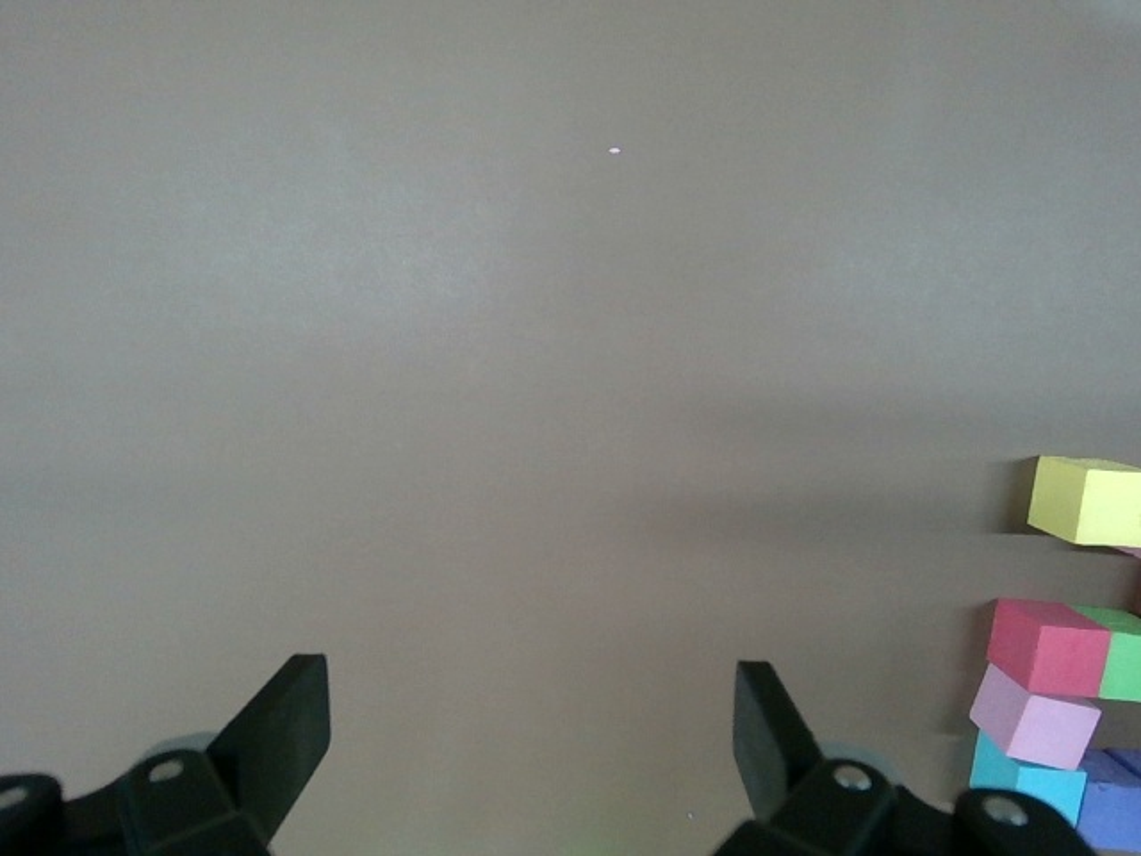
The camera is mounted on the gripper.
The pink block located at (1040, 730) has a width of 58 mm.
